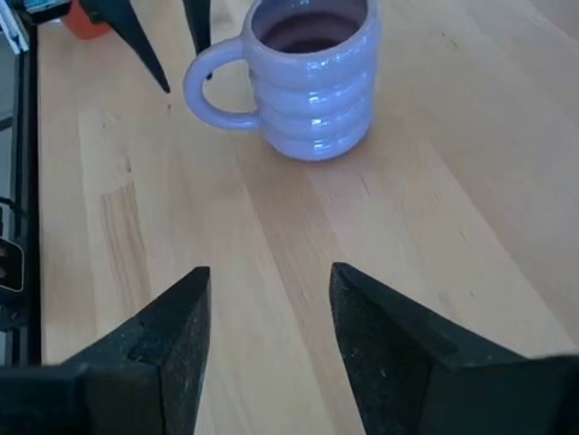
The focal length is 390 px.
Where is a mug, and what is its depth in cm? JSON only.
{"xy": [313, 74], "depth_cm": 22.6}
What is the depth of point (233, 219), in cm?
30.9
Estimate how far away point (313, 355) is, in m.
0.25
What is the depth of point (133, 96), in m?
0.41
